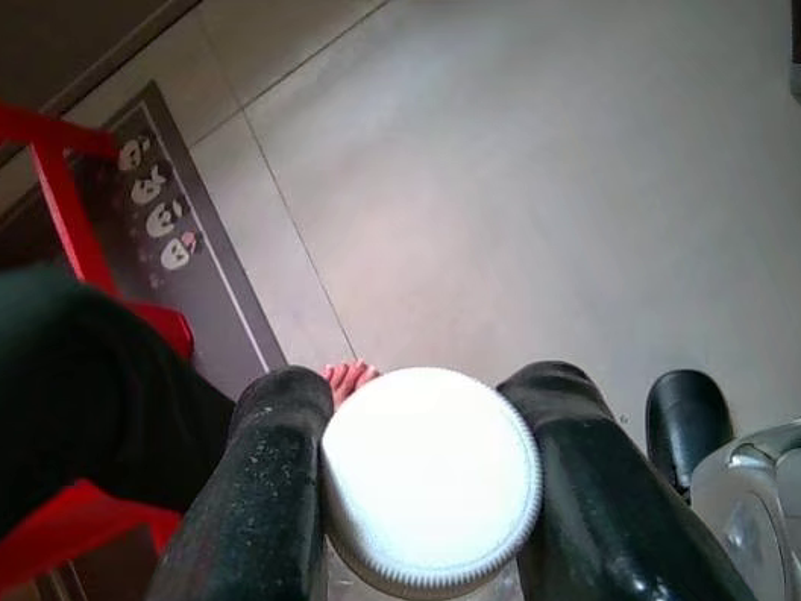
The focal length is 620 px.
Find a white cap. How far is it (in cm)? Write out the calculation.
Location: (431, 456)
Edges: (425, 367), (440, 599)
Size in the image = sqrt((440 - 425)**2 + (599 - 367)**2) = 232 px
Real size ~ 2.9 cm
Depth = focal length * real size / size in the image = 620 * 2.9 / 232 = 7.8 cm
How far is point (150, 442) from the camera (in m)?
0.472
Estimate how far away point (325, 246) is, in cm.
76.9
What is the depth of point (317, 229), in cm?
77.4
